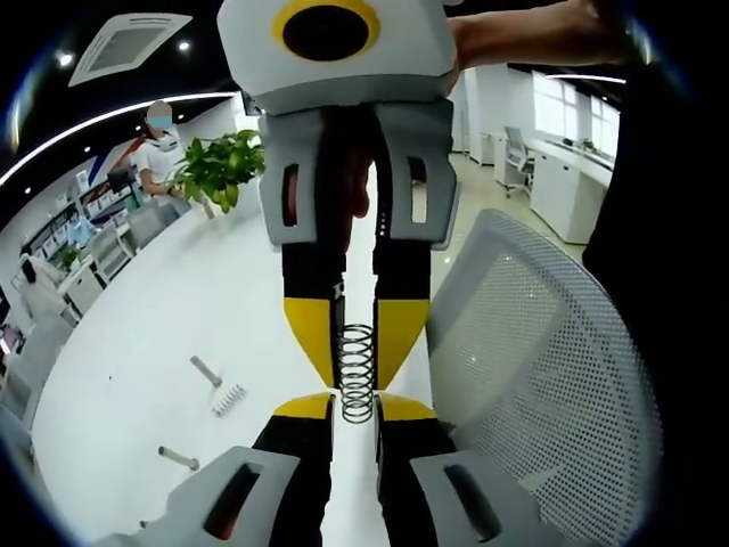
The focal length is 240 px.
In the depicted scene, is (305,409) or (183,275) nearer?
(305,409)

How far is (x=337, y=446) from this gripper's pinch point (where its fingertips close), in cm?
13.4

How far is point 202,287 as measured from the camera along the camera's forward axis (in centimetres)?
45.3

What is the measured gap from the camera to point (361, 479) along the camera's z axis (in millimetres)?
170

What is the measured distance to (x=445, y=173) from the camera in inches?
3.22

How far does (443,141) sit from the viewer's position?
0.079m

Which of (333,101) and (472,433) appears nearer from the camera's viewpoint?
(333,101)

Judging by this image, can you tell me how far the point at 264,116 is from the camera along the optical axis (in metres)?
0.081

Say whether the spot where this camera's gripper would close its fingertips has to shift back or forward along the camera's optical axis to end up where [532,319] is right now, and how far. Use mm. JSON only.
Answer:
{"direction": "forward", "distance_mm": 68}

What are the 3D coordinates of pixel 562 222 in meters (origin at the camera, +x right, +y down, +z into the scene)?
(1.925, -0.583, 1.617)

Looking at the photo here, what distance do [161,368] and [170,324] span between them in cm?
11.4

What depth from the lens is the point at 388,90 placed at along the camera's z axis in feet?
0.222

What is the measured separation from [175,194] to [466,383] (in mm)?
1612

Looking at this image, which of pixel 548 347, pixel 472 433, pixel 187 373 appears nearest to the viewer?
pixel 548 347

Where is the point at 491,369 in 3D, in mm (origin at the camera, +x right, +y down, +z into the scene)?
(149, 96, 229)

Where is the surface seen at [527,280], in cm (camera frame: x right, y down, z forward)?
(15.8, -0.3, 18.5)

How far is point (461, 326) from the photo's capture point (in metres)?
0.277

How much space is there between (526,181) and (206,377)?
3.616 m

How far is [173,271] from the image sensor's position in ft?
1.784

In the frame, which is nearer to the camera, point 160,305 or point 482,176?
point 160,305

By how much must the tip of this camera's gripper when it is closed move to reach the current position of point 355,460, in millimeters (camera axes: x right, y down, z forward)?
(-6, 110, 70)

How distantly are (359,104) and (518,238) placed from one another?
0.187 meters

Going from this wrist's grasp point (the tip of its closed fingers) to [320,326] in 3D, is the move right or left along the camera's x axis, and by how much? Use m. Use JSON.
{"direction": "left", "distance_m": 0.019}

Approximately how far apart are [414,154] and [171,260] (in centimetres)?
83.1

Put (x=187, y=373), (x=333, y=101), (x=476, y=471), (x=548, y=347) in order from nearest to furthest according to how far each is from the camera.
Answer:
(x=476, y=471), (x=333, y=101), (x=548, y=347), (x=187, y=373)

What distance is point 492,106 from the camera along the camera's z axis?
276.3 centimetres

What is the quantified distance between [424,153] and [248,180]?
0.763 metres
